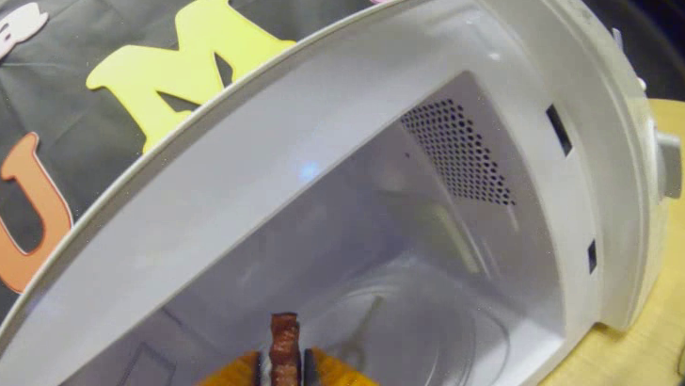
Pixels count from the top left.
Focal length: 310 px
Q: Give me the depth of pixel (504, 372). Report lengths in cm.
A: 14.5 centimetres.
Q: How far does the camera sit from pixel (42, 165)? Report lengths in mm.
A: 357 millimetres.
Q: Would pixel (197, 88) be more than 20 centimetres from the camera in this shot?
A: Yes.
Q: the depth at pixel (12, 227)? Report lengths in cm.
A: 30.6 centimetres.
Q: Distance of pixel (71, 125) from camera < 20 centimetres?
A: No.
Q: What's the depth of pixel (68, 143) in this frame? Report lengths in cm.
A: 38.9 centimetres.
